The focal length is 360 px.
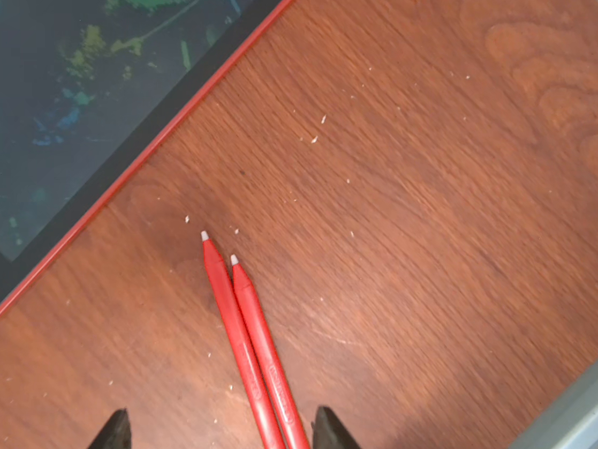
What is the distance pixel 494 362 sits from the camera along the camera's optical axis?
191 millimetres

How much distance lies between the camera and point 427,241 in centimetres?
18.5

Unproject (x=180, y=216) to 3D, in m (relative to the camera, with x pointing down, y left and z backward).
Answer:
(-0.003, 0.056, -0.161)

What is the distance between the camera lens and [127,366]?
0.155 meters

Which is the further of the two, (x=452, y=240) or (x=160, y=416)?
(x=452, y=240)

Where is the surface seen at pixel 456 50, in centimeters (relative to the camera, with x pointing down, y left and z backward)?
(-7.6, -7.1, -18.7)

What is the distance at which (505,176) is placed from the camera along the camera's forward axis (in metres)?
0.193

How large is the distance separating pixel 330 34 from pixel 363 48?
0.056 feet

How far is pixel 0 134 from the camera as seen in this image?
143mm

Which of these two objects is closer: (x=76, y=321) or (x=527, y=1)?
(x=76, y=321)

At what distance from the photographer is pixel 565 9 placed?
196 mm

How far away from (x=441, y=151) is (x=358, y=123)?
0.041 m

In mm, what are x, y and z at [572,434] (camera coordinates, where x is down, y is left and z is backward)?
(90, -122, -192)

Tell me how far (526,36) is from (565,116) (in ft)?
0.130

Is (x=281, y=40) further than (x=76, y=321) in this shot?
Yes

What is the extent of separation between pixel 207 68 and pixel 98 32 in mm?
53

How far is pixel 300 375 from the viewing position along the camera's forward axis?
0.172 meters

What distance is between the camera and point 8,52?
144 mm

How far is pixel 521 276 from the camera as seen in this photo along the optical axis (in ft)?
0.636

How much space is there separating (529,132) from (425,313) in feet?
0.309

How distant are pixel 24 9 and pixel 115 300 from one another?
0.435 feet
